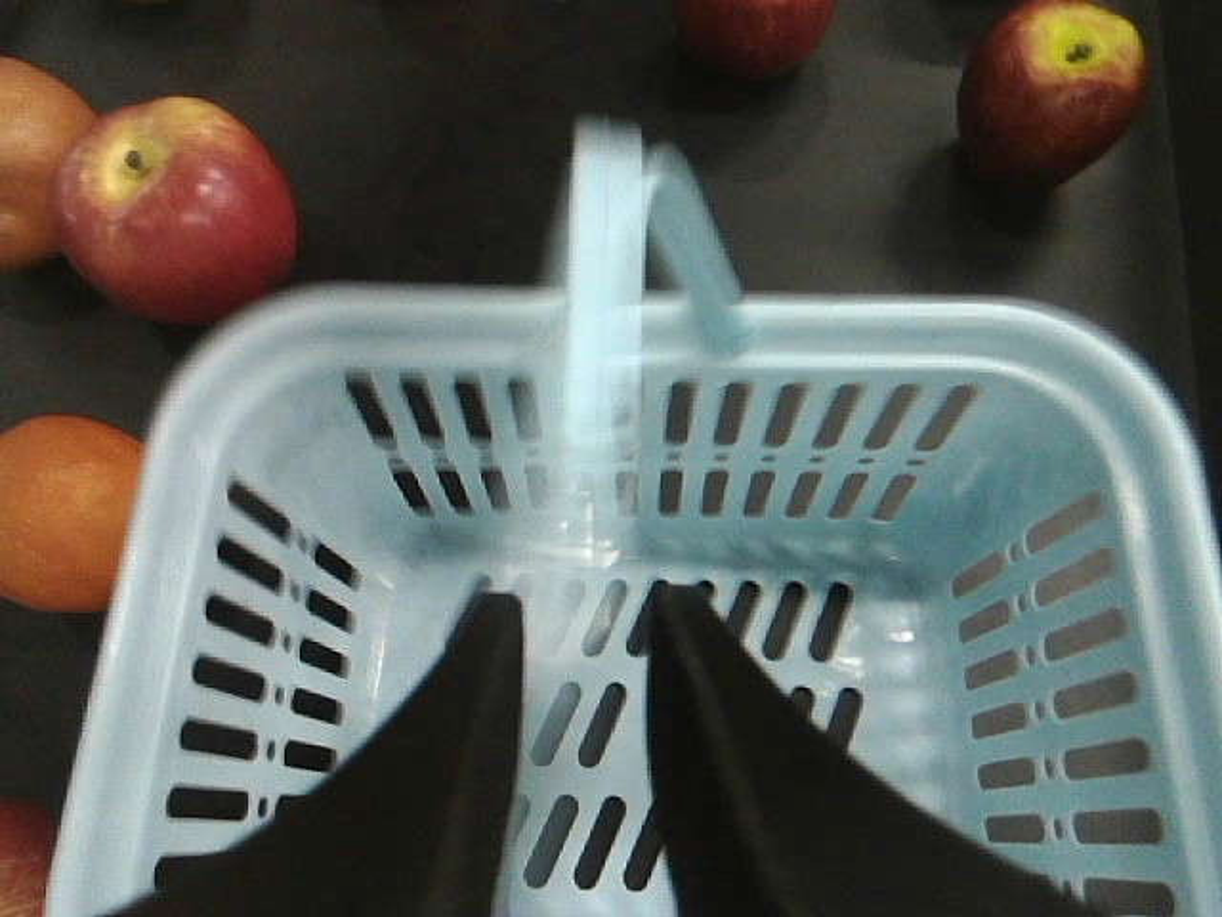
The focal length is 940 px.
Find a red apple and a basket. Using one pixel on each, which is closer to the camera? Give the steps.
Red apple: at (176, 211), depth ≈ 38.3 cm
Basket: at (930, 501), depth ≈ 33.4 cm
Comparison: 33.4 < 38.3
Closer: basket
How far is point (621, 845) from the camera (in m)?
0.347
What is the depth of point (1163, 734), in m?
0.219
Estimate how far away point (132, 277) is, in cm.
39.1
